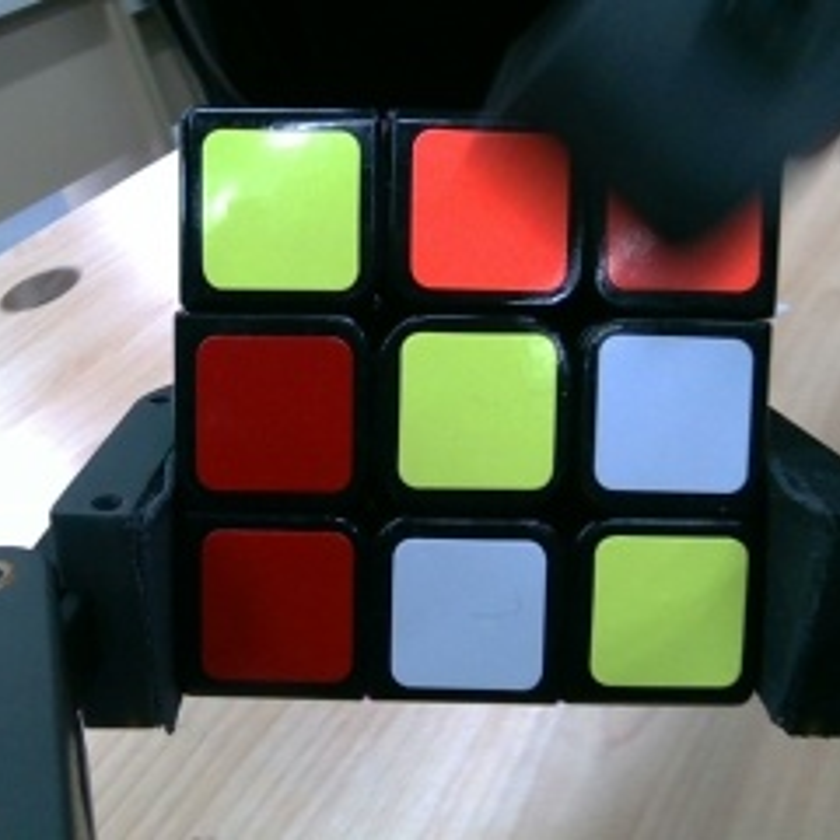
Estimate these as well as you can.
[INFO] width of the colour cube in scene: 61 millimeters
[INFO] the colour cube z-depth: 78 millimeters
